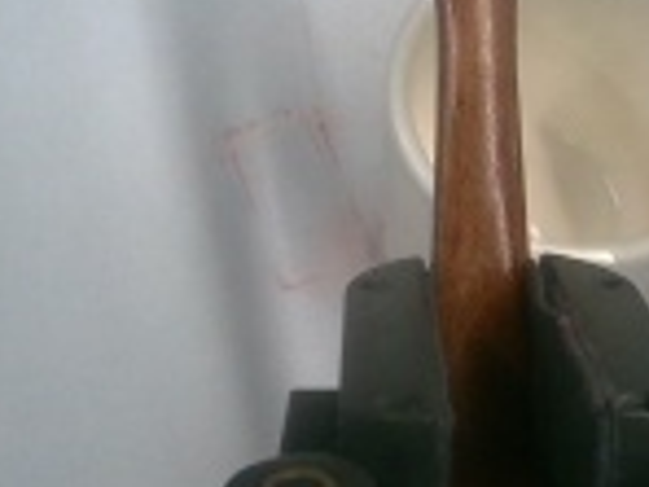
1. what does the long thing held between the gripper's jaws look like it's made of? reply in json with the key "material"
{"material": "wood"}
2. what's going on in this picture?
a dark gripper is holding a brown handle upright in the view, with a round cream-coloured dish or bowl behind it on a pale surface that has a faint red outline marked on it.
3. What's the spatial distance between the point at (475,41) and the point at (581,125)?
11.8cm
4. Hey, which is nearer the camera, the point at (475,41) or the point at (581,125)?
the point at (475,41)
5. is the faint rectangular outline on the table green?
no, it's reddish
6. Please tell me the depth of point (177,107) as seen from the camera.
23.9cm
